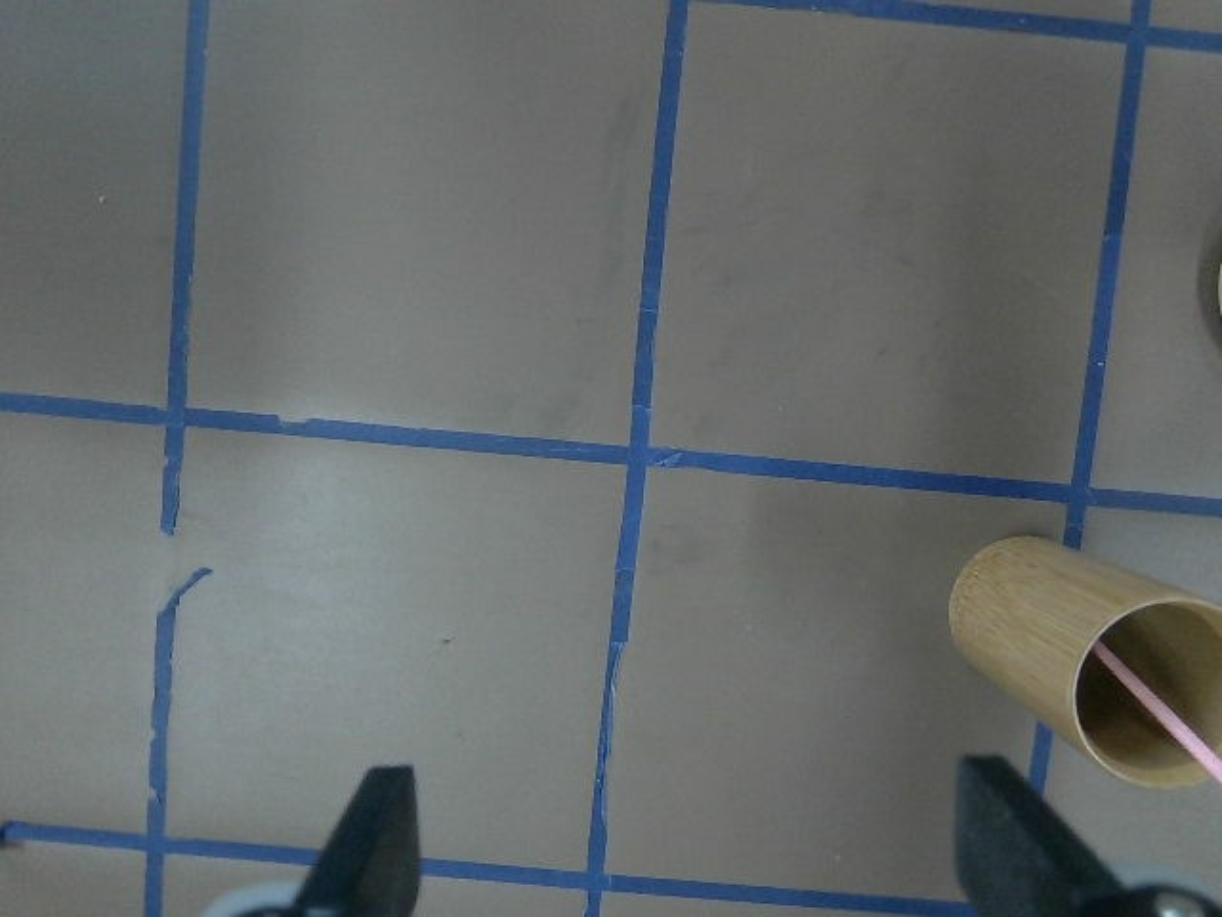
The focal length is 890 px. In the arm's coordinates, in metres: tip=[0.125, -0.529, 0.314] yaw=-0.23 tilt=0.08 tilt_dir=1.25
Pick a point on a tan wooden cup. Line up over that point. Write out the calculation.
Tan wooden cup: at (1033, 602)
Going straight down, the gripper lands at: (635, 547)
Gap right in the picture ≈ 0.178 m
Gap up in the picture ≈ -0.020 m
Picture right, in the arm's axes = (cos(yaw), sin(yaw)) = (cos(-0.23), sin(-0.23)) = (0.974, -0.228)
Picture up, in the arm's axes = (-sin(yaw), cos(yaw)) = (0.228, 0.974)
Move = gap right × picture right + gap up × picture up = 0.178 × (0.974, -0.228) + (-0.020) × (0.228, 0.974) = (0.169, -0.060) m
Goal = tip + move = (0.125, -0.529) + (0.169, -0.060) = (0.294, -0.589) m
Length of the move = √(0.169² + (-0.060)²) = 0.179 m
Lined up already (within 0.02 m)? 0.179 ≥ 0.02, so no
